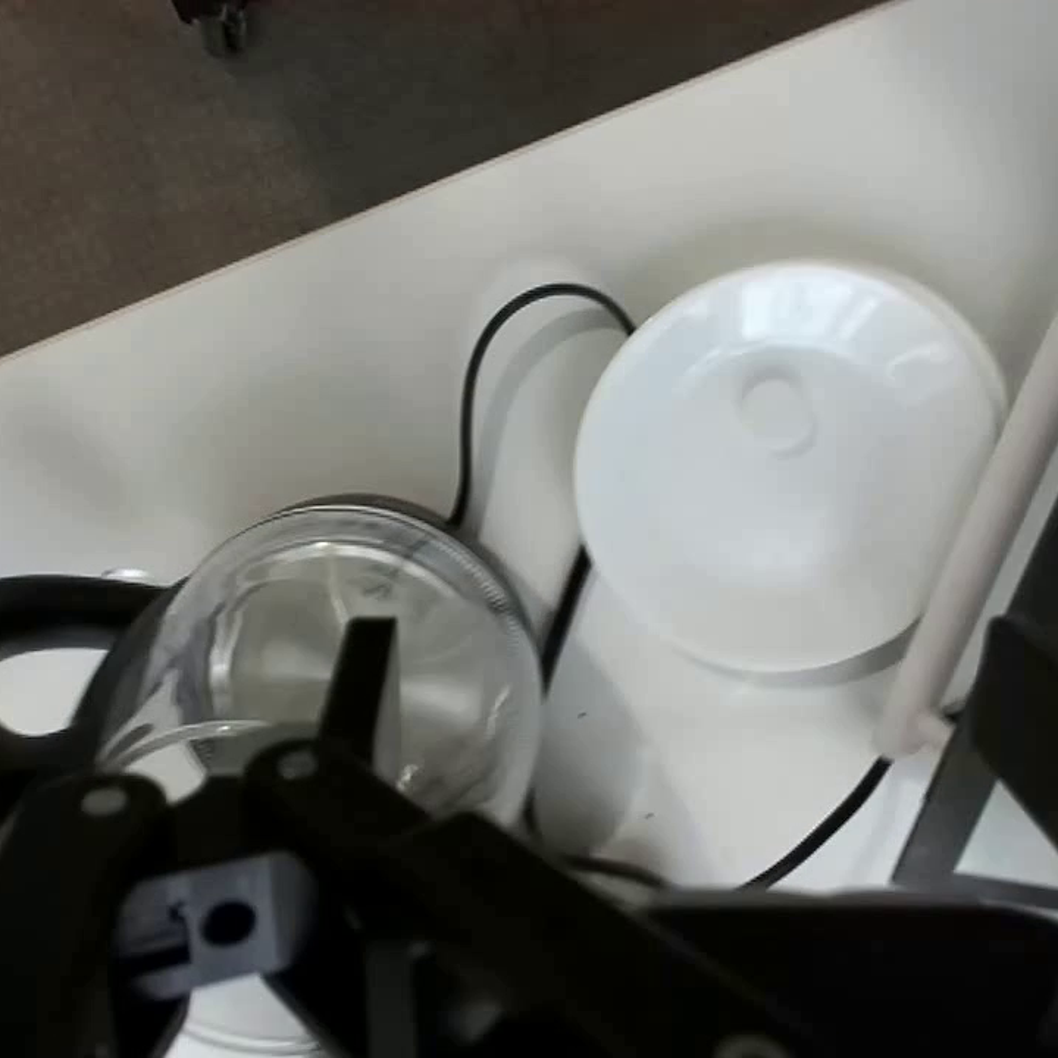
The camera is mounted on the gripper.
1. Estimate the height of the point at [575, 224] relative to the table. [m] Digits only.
0.000
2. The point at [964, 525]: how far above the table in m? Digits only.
0.024
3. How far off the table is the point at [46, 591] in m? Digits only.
0.084
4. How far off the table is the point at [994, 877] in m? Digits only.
0.053
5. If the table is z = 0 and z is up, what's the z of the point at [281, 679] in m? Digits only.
0.083
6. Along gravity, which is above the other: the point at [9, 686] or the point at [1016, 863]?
point at [1016, 863]
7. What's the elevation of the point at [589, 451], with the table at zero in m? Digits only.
0.020
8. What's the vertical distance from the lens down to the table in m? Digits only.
0.455
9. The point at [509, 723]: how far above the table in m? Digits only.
0.095
